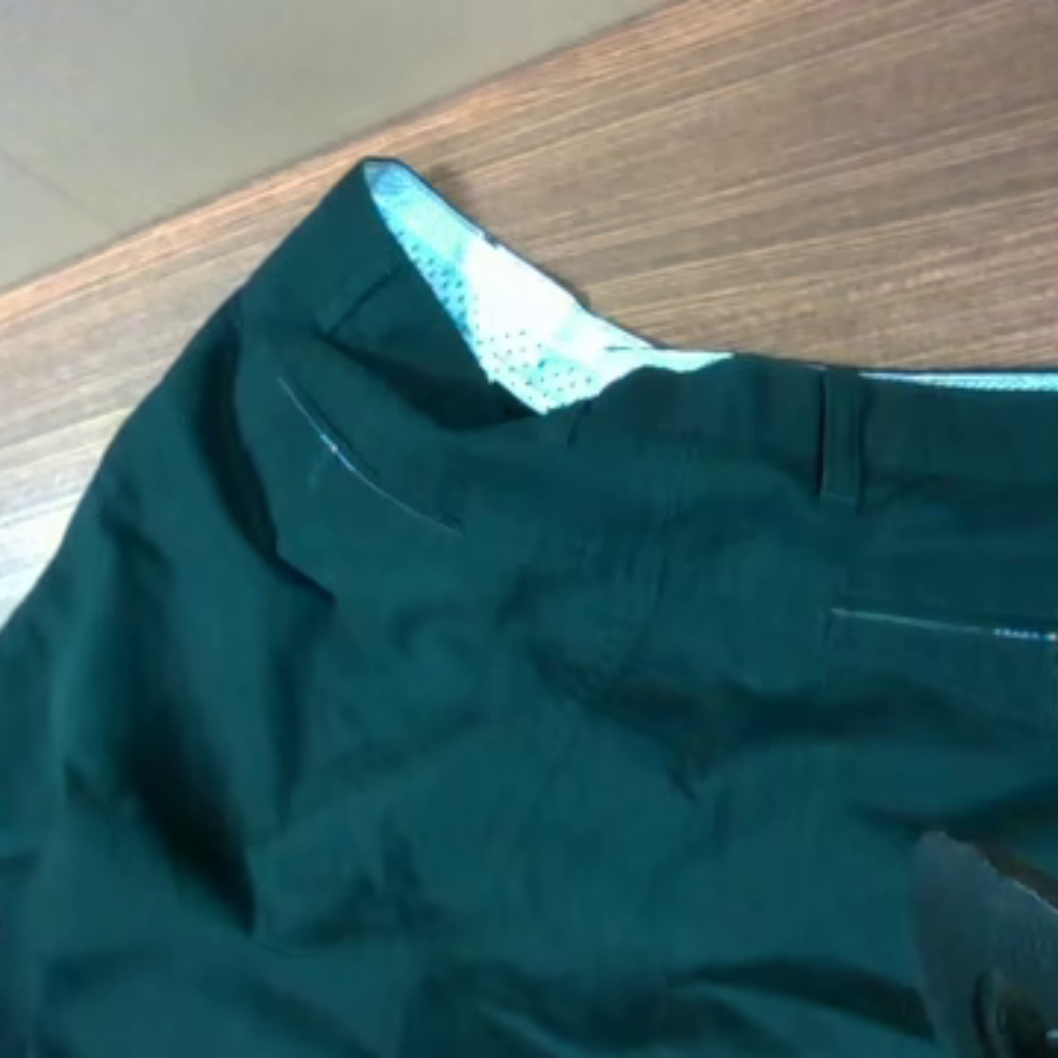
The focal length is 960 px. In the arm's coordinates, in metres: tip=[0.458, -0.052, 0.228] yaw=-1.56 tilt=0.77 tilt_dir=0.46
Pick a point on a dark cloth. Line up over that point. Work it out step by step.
Dark cloth: pixel (474, 715)
Where the gripper would land: (756, 803)
Offset right in the image ~ -0.098 m
Offset up in the image ~ 0.029 m
Image right, in the arm's axes = (cos(yaw), sin(yaw)) = (cos(-1.56), sin(-1.56)) = (0.011, -1.000)
Image up, in the arm's axes = (-sin(yaw), cos(yaw)) = (1.000, 0.011)
Move = offset right * image right + offset up * image up = -0.098 * (0.011, -1.000) + 0.029 * (1.000, 0.011) = (0.028, 0.098) m
Target = tip + move = (0.458, -0.052) + (0.028, 0.098) = (0.486, 0.046) m
Distance to move = sqrt(0.028**2 + 0.098**2) = 0.102 m
Lined up to begin with (within 0.02 m)? 0.102 >= 0.02, so no
